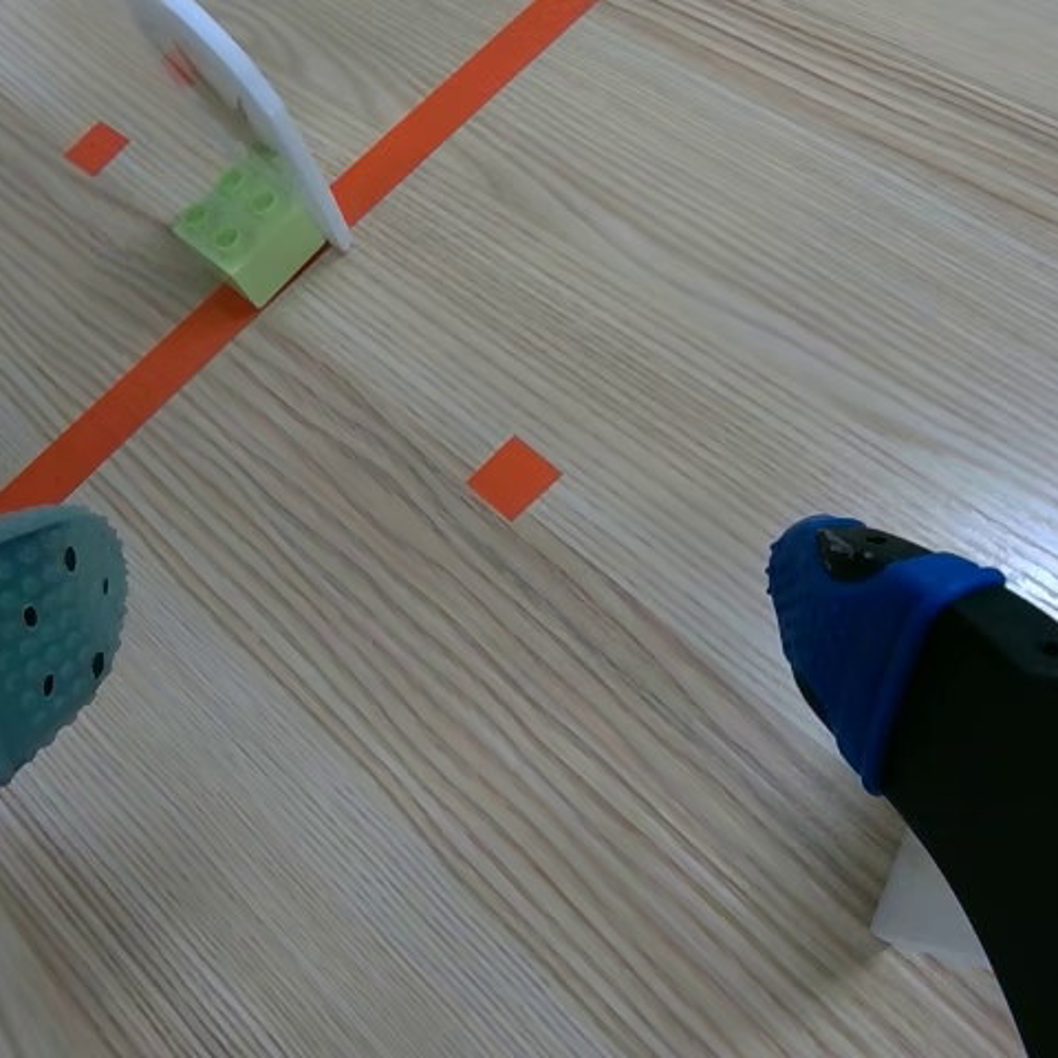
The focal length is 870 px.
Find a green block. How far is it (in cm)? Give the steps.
Pixel: (252, 225)
Opposite edges: (216, 184), (300, 268)
Size in pixels = sqrt((300 - 216)^2 + (268 - 184)^2) = 119 px
Actual size ≈ 3.6 cm
Distance from the camera = focal length * actual size / size in pixels = 870 * 3.6 / 119 = 26.3 cm
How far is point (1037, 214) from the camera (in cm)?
25.1
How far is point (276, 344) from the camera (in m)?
0.276
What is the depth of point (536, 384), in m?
0.256
